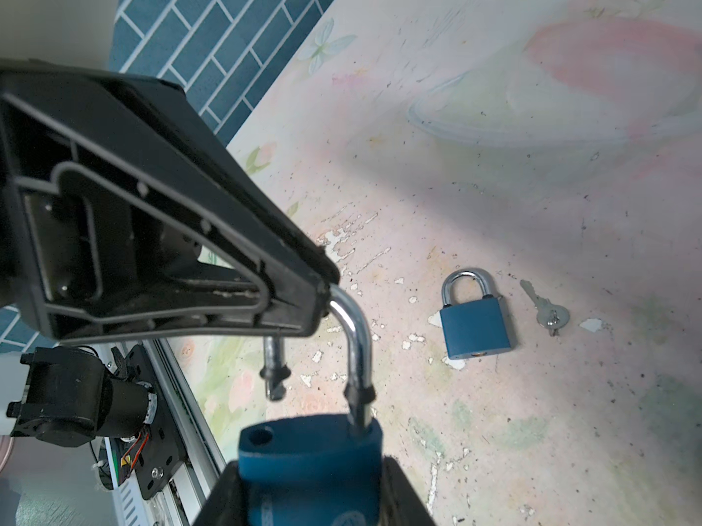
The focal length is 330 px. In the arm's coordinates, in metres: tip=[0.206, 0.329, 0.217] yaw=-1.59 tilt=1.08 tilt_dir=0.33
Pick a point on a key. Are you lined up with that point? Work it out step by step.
Key: pixel (546, 309)
Spot straight below the gripper: (450, 481)
Offset right in the image ≈ 0.092 m
Offset up in the image ≈ 0.107 m
Image right, in the arm's axes = (cos(yaw), sin(yaw)) = (cos(-1.59), sin(-1.59)) = (-0.019, -1.000)
Image up, in the arm's axes = (-sin(yaw), cos(yaw)) = (1.000, -0.019)
Move = offset right × image right + offset up × image up = 0.092 × (-0.019, -1.000) + 0.107 × (1.000, -0.019) = (0.105, -0.094) m
Target = tip + move = (0.206, 0.329) + (0.105, -0.094) = (0.311, 0.235) m
Length of the move = √(0.105² + (-0.094)²) = 0.141 m
Lined up (within 0.02 m)? 0.141 ≥ 0.02, so no
